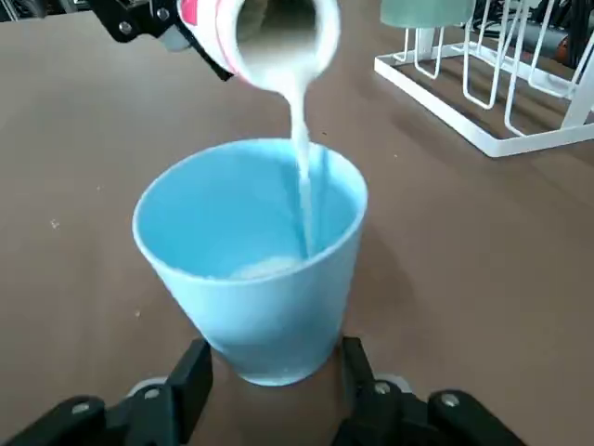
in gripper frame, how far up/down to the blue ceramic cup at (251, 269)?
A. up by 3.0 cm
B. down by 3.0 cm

A

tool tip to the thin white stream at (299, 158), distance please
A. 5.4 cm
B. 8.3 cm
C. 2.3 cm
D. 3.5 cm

B

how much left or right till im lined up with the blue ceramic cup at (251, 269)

left by 1.4 cm

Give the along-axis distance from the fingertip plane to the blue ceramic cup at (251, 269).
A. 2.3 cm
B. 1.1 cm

A

